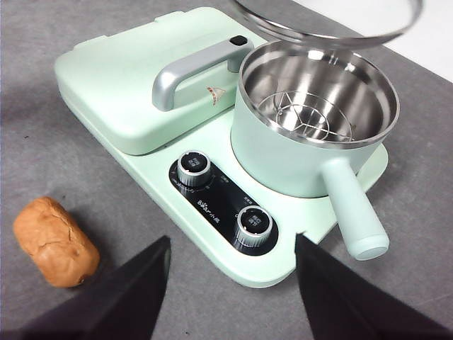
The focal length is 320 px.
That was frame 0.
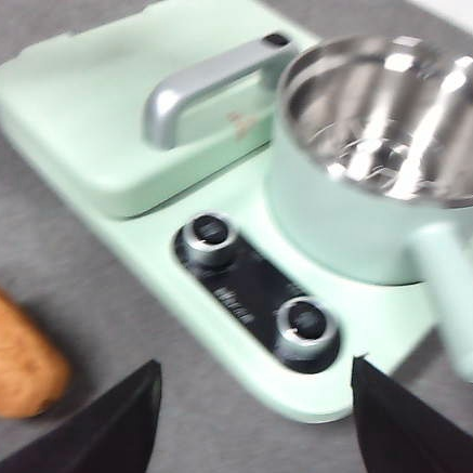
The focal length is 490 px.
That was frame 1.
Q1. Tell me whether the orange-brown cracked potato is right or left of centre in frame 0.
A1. left

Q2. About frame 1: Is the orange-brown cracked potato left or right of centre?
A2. left

